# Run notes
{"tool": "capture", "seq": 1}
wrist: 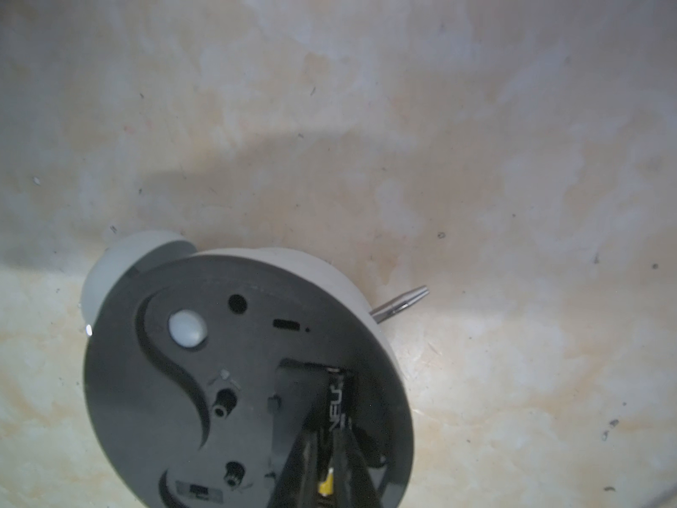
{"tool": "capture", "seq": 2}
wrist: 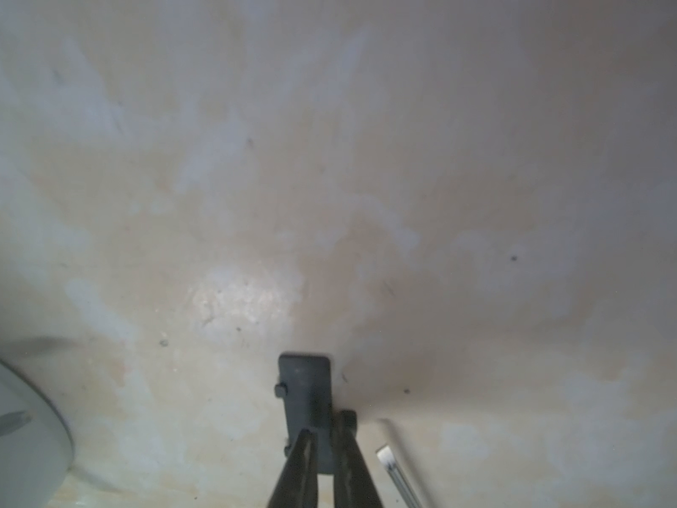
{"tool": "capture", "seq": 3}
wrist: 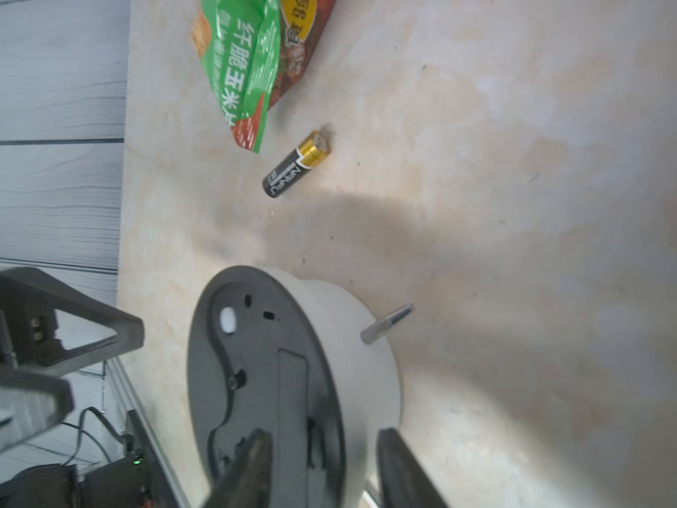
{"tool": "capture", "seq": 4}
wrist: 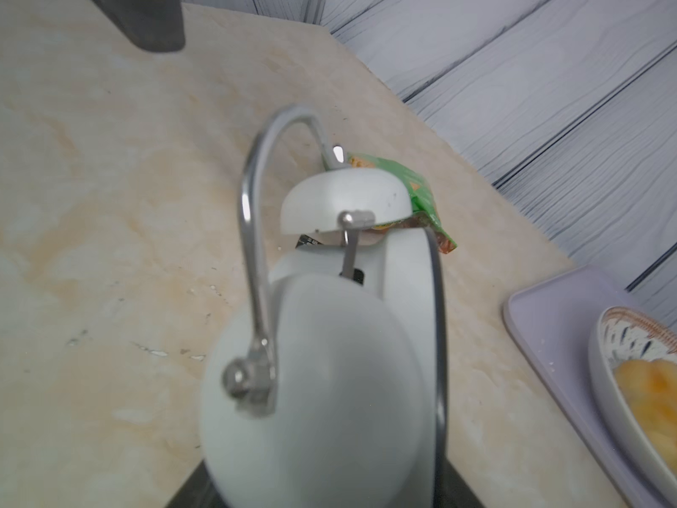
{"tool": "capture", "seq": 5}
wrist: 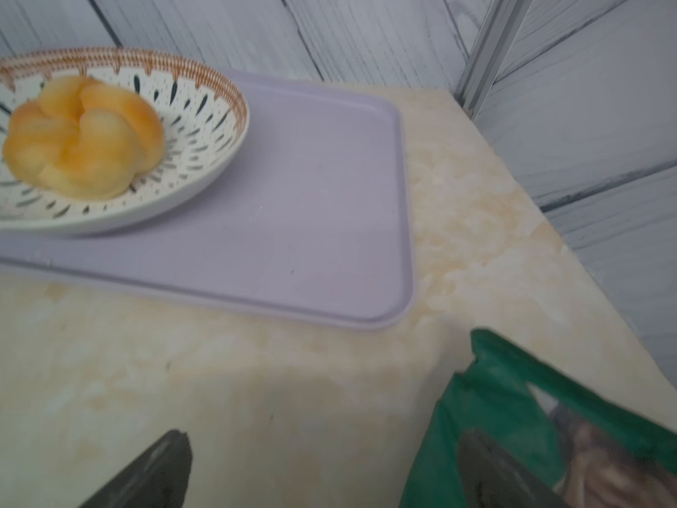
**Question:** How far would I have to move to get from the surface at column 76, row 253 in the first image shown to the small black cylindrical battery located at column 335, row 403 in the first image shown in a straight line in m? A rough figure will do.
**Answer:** about 0.16 meters

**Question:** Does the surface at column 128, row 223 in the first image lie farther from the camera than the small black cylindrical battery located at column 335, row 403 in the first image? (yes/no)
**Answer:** yes

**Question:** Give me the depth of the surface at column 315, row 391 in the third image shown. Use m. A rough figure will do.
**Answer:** about 0.09 meters

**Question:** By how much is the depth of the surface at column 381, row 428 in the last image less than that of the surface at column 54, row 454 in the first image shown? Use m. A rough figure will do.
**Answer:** 0.06 meters

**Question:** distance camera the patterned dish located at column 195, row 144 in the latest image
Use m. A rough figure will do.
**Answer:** about 0.22 meters

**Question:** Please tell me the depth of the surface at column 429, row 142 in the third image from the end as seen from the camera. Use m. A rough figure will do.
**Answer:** about 0.13 meters

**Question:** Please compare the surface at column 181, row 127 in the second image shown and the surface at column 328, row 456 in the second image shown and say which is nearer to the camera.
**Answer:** the surface at column 181, row 127 in the second image shown

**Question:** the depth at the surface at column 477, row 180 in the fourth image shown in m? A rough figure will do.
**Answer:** about 0.44 meters

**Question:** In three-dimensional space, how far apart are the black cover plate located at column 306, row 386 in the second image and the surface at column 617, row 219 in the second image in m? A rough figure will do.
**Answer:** about 0.09 meters

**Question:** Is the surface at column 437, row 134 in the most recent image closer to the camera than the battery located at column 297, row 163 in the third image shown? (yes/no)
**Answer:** no

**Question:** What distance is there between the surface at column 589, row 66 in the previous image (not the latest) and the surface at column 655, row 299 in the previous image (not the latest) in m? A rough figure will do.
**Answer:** about 0.30 meters

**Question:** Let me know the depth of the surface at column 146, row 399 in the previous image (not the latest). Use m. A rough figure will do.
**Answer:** about 0.14 meters

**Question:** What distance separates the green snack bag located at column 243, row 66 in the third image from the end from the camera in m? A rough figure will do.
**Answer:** about 0.14 meters

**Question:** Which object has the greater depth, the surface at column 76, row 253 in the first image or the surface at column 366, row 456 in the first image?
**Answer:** the surface at column 76, row 253 in the first image

